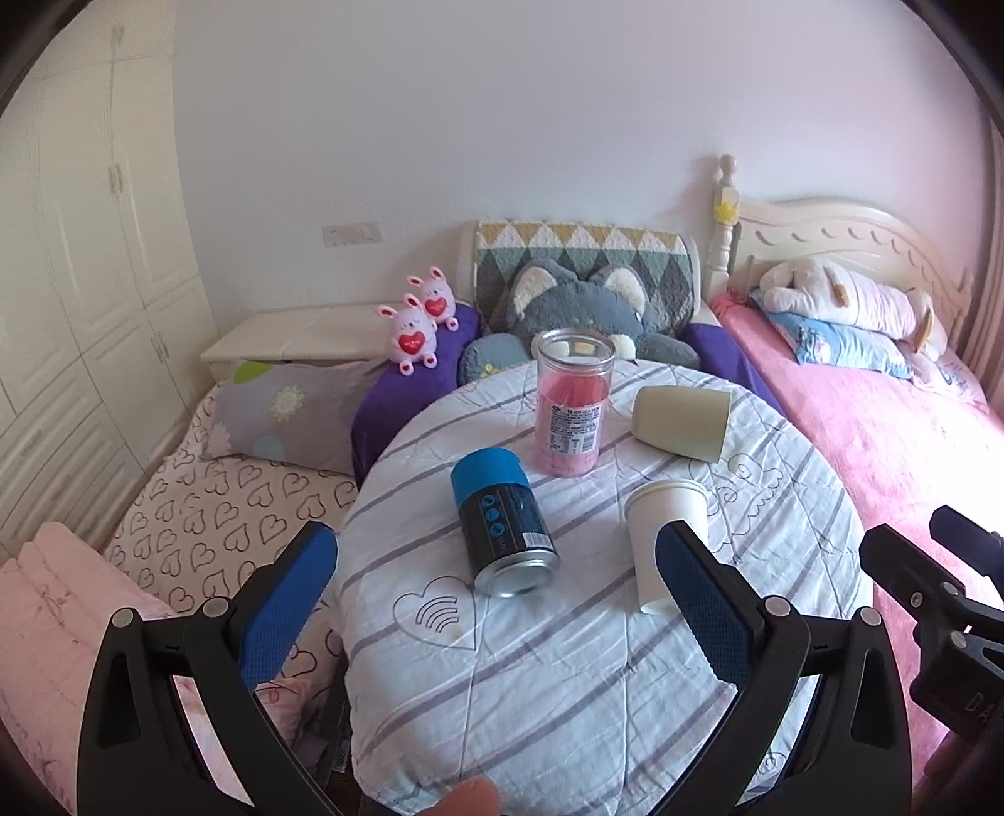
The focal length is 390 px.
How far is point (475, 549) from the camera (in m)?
0.27
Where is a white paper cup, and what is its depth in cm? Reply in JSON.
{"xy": [660, 503], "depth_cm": 27.0}
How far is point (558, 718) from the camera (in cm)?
19.9
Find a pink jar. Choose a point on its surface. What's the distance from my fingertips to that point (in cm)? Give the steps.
Where the fingertips would meet: at (492, 514), depth ≈ 13.1 cm
Pink jar: at (573, 358), depth ≈ 32.8 cm
Ahead = object depth − fingertip depth = 32.8 − 13.1 = 19.7 cm
Right of the fingertips ≈ 6.9 cm
Down from the fingertips ≈ -8.2 cm
Distance = √(ahead² + right² + down²) = √(19.7² + 6.9² + (-8.2)²) = 22.4 cm
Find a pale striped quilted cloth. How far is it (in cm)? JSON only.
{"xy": [580, 701], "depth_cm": 20.8}
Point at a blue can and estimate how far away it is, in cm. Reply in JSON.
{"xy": [510, 548], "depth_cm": 25.5}
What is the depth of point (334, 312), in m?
1.46
